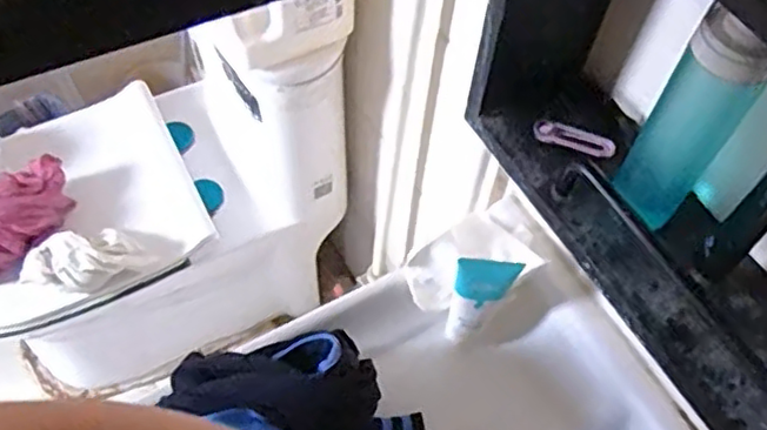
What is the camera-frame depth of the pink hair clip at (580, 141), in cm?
53.2
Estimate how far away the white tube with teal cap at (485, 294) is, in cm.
70.2
